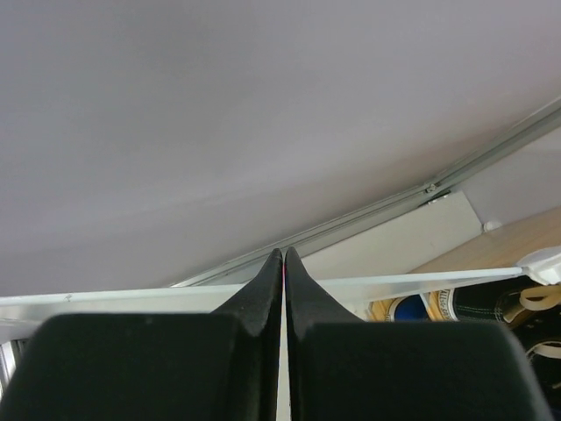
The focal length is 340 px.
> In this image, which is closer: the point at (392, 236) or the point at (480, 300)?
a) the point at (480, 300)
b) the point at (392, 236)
a) the point at (480, 300)
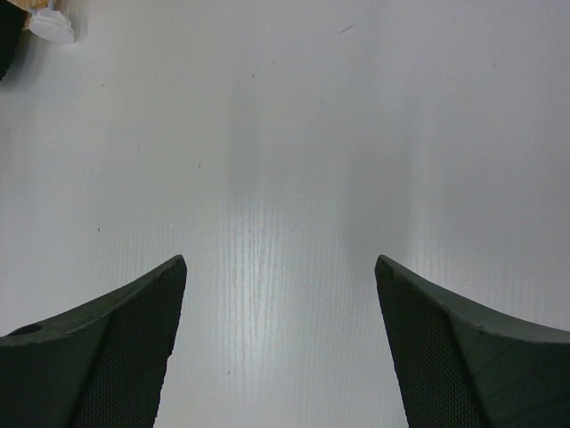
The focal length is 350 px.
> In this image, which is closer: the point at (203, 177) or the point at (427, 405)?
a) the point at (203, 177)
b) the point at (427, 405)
b) the point at (427, 405)
